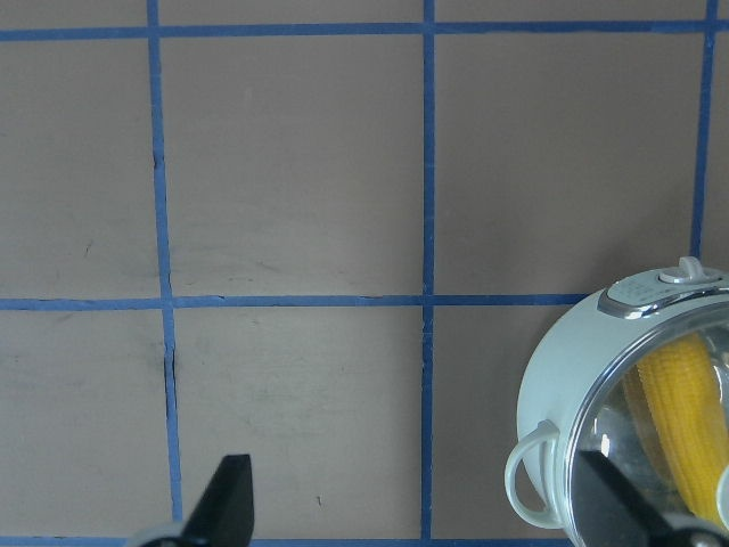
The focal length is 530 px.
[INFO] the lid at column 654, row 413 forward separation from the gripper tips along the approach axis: 25.0 centimeters.
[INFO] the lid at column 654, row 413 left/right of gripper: Right.
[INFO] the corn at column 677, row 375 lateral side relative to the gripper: Right.
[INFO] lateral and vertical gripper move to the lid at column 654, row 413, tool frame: Right by 21.5 centimeters, down by 7.9 centimeters.
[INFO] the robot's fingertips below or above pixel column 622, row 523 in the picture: Above.
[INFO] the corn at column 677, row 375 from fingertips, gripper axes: Right by 21.8 centimeters, down by 4.1 centimeters, forward by 22.7 centimeters.
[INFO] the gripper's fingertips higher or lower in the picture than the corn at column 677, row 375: Lower.
